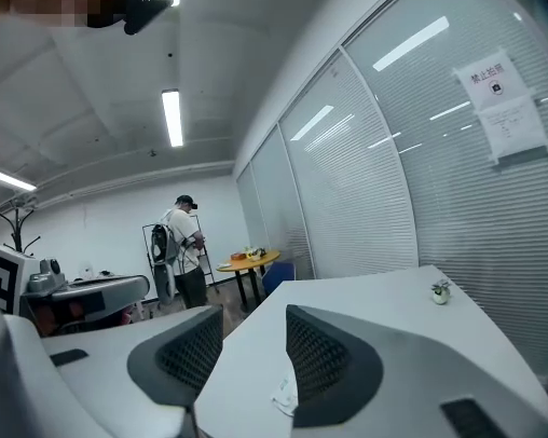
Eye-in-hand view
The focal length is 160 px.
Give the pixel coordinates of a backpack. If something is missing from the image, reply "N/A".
x=172, y=249
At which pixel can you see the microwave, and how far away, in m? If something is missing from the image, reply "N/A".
N/A
